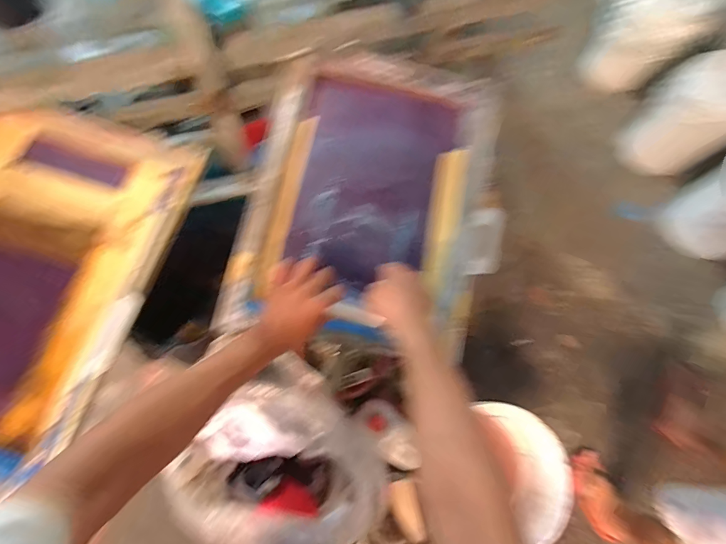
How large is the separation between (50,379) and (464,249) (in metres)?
0.680

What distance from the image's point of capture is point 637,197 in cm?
170.6

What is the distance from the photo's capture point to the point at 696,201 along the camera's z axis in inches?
59.55

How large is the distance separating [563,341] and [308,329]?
1.153m

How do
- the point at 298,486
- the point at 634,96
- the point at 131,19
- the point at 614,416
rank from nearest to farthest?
the point at 131,19, the point at 298,486, the point at 614,416, the point at 634,96

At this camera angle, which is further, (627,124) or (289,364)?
(627,124)

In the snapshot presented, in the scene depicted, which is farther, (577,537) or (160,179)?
(577,537)

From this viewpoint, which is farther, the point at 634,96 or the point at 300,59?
the point at 634,96

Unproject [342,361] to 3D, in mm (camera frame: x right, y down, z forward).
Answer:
(-56, 246, 1003)

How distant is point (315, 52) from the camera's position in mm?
677

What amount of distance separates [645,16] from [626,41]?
94mm

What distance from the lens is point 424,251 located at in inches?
26.39

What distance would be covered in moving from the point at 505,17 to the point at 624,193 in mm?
1427

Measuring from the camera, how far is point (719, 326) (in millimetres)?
1408

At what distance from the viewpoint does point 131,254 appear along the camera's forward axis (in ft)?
1.903

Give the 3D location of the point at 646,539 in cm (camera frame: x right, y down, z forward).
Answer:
(85.0, 80.3, 109.2)

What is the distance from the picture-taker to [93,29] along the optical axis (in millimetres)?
571

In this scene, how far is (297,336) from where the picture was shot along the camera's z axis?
0.474 meters

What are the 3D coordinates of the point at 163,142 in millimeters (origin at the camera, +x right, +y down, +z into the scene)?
(-382, -249, 698)

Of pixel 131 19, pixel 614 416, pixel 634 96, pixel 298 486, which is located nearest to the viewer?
pixel 131 19

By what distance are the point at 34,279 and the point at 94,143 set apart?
0.251m

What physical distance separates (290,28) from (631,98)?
1688 mm

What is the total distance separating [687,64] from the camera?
1443 mm
